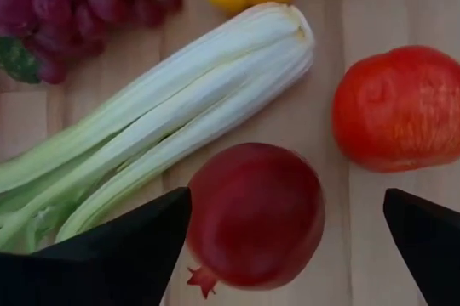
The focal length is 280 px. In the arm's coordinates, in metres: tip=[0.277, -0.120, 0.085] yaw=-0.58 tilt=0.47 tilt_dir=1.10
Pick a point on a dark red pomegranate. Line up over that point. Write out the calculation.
Dark red pomegranate: pixel (254, 212)
Going straight down, the gripper lands at: (290, 196)
Offset right in the image: about -0.019 m
Offset up in the image: about -0.007 m
Image right, in the arm's axes = (cos(yaw), sin(yaw)) = (cos(-0.58), sin(-0.58)) = (0.836, -0.548)
Image up, in the arm's axes = (-sin(yaw), cos(yaw)) = (0.548, 0.836)
Move = offset right * image right + offset up * image up = -0.019 * (0.836, -0.548) + (-0.007) * (0.548, 0.836) = (-0.020, 0.005) m
New position = tip + move = (0.277, -0.120) + (-0.020, 0.005) = (0.257, -0.115) m
Distance to move = sqrt((-0.020)^2 + 0.005^2) = 0.021 m
Lined up before moving (within 0.02 m)? 0.021 >= 0.02, so no
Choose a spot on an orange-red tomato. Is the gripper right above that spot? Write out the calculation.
Orange-red tomato: pixel (407, 106)
Going straight down, the gripper lands at: (290, 196)
Offset right in the image: about 0.055 m
Offset up in the image: about 0.044 m
Image right, in the arm's axes = (cos(yaw), sin(yaw)) = (cos(-0.58), sin(-0.58)) = (0.836, -0.548)
Image up, in the arm's axes = (-sin(yaw), cos(yaw)) = (0.548, 0.836)
Move = offset right * image right + offset up * image up = 0.055 * (0.836, -0.548) + 0.044 * (0.548, 0.836) = (0.070, 0.007) m
New position = tip + move = (0.277, -0.120) + (0.070, 0.007) = (0.347, -0.113) m
Distance to move = sqrt(0.070^2 + 0.007^2) = 0.070 m
Lined up (within 0.02 m)? 0.070 >= 0.02, so no
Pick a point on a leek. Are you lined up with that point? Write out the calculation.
Leek: pixel (156, 119)
Going straight down, the gripper lands at: (290, 196)
Offset right in the image: about -0.082 m
Offset up in the image: about 0.049 m
Image right, in the arm's axes = (cos(yaw), sin(yaw)) = (cos(-0.58), sin(-0.58)) = (0.836, -0.548)
Image up, in the arm's axes = (-sin(yaw), cos(yaw)) = (0.548, 0.836)
Move = offset right * image right + offset up * image up = -0.082 * (0.836, -0.548) + 0.049 * (0.548, 0.836) = (-0.042, 0.086) m
New position = tip + move = (0.277, -0.120) + (-0.042, 0.086) = (0.235, -0.034) m
Distance to move = sqrt((-0.042)^2 + 0.086^2) = 0.096 m
Lined up (within 0.02 m)? 0.096 >= 0.02, so no
